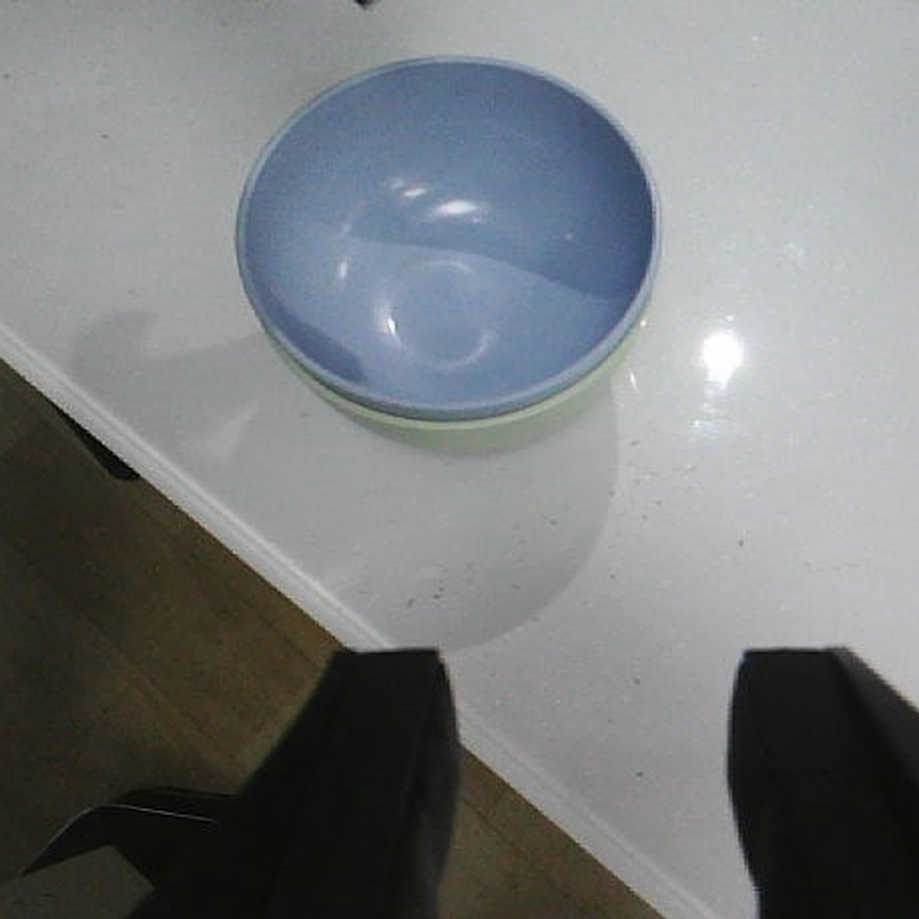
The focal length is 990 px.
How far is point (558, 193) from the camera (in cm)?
36.3
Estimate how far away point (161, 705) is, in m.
1.073
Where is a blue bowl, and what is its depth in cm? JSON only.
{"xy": [448, 241], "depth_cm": 37.3}
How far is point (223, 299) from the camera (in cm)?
38.9
